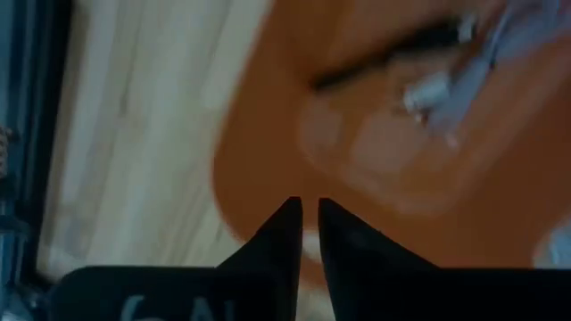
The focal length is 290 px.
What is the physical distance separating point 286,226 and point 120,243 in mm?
350

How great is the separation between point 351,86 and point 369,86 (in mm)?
14

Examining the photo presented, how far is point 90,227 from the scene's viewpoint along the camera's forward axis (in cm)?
35.2

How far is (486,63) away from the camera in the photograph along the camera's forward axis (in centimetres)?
20.6

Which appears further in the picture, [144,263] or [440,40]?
[144,263]

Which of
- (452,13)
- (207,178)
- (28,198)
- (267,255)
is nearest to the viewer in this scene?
(267,255)

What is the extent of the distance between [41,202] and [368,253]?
0.429 m

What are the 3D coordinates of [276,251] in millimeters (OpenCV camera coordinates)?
(-3, 20, 65)

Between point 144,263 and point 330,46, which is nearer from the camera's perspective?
point 330,46

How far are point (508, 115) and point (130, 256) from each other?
415 mm

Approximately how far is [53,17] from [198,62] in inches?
5.54

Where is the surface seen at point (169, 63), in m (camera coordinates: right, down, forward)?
(-0.107, -0.090, 0.259)

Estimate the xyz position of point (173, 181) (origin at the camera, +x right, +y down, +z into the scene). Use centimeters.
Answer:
(-12.0, 1.9, 30.2)

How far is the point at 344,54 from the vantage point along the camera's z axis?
22.4 cm

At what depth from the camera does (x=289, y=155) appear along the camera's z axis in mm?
235

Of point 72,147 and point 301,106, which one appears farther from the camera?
point 72,147

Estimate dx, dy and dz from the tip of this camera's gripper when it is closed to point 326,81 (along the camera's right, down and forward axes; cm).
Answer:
(2.1, -8.5, 12.2)

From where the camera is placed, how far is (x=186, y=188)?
0.991 feet

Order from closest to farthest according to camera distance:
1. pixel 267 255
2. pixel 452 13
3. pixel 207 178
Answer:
pixel 267 255 < pixel 452 13 < pixel 207 178

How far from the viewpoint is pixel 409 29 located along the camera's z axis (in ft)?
0.692

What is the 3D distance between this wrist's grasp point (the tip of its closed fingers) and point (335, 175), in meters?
0.149

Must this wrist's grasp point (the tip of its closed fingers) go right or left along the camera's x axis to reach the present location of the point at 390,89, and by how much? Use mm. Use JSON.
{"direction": "right", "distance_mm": 71}

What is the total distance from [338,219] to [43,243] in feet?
1.508

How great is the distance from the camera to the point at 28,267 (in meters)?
0.386

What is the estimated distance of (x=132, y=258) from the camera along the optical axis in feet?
1.164

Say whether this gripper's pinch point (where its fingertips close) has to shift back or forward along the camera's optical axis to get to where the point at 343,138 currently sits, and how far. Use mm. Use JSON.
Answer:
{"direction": "forward", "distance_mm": 137}

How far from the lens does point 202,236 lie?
31.9 centimetres
